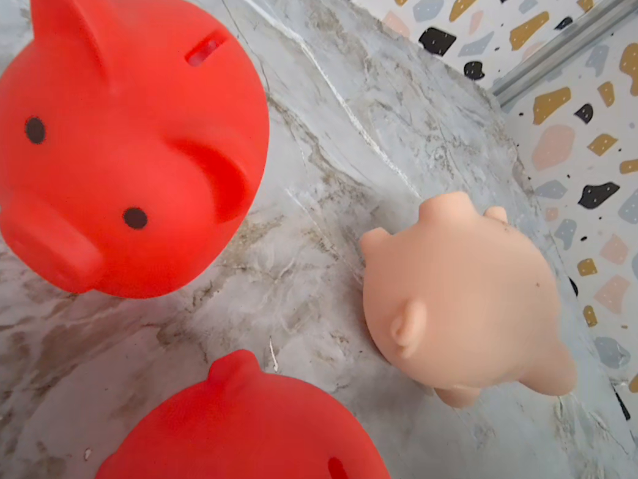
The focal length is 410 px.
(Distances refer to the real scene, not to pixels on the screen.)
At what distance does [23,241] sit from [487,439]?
34.4cm

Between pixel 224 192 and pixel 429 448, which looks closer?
pixel 224 192

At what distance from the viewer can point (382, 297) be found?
0.26 metres

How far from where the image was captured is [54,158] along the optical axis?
112 mm

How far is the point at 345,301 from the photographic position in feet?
0.97

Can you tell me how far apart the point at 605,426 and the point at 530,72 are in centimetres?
47.4

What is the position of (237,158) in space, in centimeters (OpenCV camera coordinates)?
(-2.4, -2.1, 11.8)

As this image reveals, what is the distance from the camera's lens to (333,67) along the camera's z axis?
0.42 meters

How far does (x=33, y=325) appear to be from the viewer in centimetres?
15.4

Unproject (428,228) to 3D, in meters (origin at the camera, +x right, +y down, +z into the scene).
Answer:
(0.060, -0.005, 0.257)

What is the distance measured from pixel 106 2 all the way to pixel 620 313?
671 mm

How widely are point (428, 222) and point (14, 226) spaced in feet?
0.70

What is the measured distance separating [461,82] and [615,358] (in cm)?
39.1

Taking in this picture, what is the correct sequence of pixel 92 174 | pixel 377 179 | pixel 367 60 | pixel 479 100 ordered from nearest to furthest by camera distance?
pixel 92 174
pixel 377 179
pixel 367 60
pixel 479 100

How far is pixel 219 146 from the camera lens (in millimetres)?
117

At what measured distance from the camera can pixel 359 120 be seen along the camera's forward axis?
0.41 m

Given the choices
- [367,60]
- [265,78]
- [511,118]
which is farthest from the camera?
[511,118]

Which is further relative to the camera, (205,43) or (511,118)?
(511,118)

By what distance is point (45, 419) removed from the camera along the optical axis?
0.14 m

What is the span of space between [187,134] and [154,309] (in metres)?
0.11

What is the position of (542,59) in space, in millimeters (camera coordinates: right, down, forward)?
(315, -243, 707)

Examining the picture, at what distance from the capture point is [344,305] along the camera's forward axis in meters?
0.29

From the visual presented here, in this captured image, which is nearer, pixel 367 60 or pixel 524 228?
pixel 367 60
